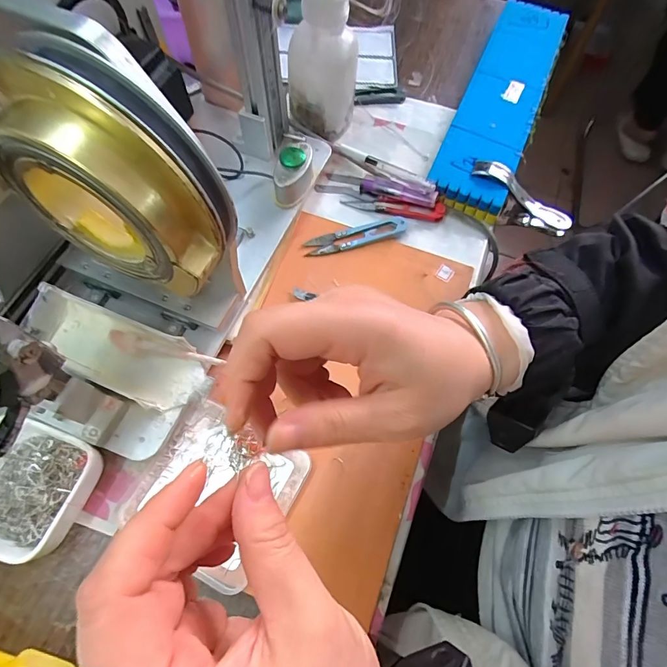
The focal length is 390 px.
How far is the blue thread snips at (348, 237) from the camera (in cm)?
37.7
